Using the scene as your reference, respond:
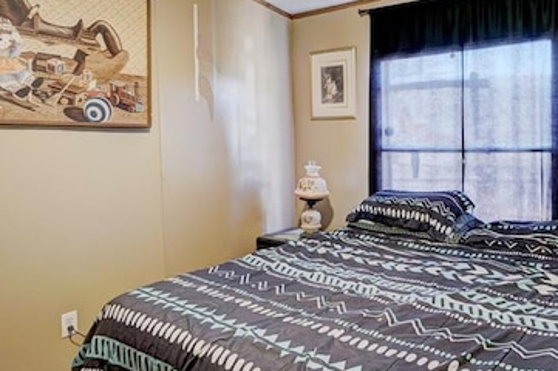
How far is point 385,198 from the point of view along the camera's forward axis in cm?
286

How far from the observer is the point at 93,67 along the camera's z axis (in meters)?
2.52

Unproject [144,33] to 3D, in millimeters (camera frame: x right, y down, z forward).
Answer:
(-831, -979, 2702)

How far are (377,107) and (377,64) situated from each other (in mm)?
350

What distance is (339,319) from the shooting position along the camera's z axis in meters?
1.52

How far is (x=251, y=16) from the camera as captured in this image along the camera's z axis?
133 inches

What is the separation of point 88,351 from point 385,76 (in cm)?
253

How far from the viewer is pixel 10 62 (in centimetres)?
224

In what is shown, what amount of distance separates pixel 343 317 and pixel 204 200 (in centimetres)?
185

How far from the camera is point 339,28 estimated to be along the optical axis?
3423 millimetres

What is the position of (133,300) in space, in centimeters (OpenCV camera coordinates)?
(-55, 44, 182)

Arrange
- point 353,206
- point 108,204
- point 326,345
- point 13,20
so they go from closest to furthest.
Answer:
point 326,345 → point 13,20 → point 108,204 → point 353,206

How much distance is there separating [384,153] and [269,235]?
112 cm

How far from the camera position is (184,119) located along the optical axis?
2996 millimetres

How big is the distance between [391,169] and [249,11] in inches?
68.8

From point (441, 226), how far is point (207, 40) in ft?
6.91

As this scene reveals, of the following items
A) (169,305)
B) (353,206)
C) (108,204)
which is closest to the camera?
(169,305)

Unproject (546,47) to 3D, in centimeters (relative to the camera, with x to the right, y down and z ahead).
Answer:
(171, -88, 233)

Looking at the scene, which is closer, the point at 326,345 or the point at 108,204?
the point at 326,345

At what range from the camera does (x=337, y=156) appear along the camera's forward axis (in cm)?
357

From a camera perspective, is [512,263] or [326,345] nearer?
[326,345]

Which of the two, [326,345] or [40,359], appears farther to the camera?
[40,359]

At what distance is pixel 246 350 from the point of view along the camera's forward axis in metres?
1.37
